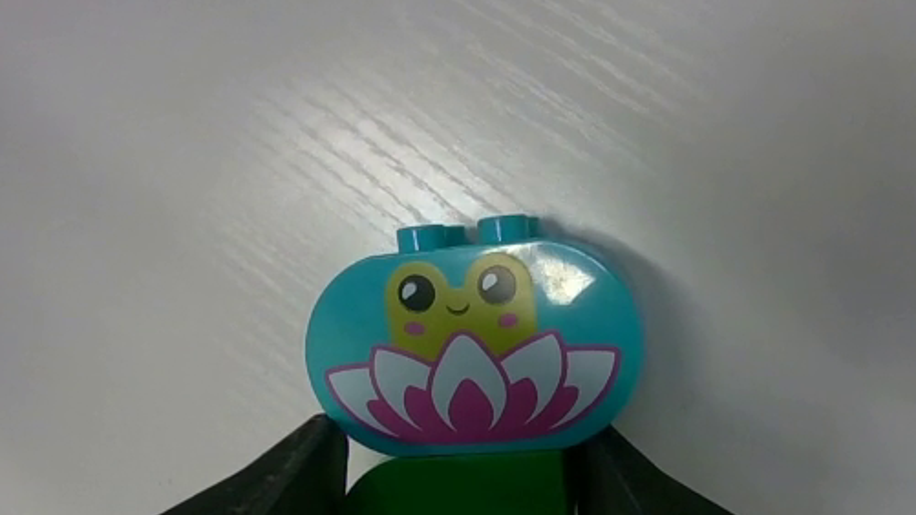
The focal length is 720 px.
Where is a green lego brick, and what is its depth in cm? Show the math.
Location: (483, 501)
Edge pixels: (343, 506), (569, 499)
Size in the image = √((569 − 343)² + (506 − 499)²) = 226 px
Physical size ≈ 4.4 cm
Depth = focal length × physical size / size in the image = 720 × 4.4 / 226 = 14.0 cm
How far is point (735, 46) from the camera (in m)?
0.14
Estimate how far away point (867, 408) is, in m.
0.15
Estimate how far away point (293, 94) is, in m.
0.16
